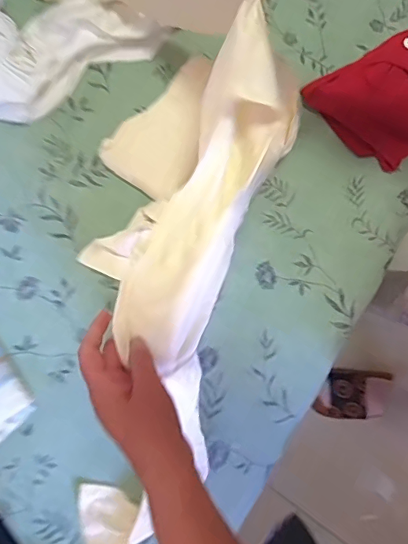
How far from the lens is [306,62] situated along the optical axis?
730 mm

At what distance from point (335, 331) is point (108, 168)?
432 mm

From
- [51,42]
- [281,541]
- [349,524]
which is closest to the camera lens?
[281,541]

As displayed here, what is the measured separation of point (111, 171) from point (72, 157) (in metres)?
0.07

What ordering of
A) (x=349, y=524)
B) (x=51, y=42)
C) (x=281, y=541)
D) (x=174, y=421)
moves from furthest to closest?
(x=349, y=524), (x=51, y=42), (x=174, y=421), (x=281, y=541)

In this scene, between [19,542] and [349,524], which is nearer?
[19,542]

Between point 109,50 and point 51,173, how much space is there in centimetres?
23.0

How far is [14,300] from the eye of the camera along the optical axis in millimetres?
738

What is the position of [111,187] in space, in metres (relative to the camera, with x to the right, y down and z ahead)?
(-0.151, -0.143, 0.742)

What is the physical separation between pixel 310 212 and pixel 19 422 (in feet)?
1.78

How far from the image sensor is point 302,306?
29.09 inches

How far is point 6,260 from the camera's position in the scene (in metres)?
0.74

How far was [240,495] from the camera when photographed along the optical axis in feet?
2.41

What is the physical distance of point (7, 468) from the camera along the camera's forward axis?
731 mm

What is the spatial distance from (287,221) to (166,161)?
0.701 ft

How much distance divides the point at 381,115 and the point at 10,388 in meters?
0.69

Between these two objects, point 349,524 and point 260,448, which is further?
point 349,524

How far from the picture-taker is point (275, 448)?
748mm

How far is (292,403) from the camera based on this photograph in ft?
2.45

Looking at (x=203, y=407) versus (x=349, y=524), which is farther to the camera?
(x=349, y=524)

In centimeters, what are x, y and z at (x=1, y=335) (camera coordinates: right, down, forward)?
(-31.5, 9.1, 73.8)

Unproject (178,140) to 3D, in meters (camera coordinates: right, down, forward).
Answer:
(-0.040, -0.210, 0.702)

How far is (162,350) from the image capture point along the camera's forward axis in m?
0.43
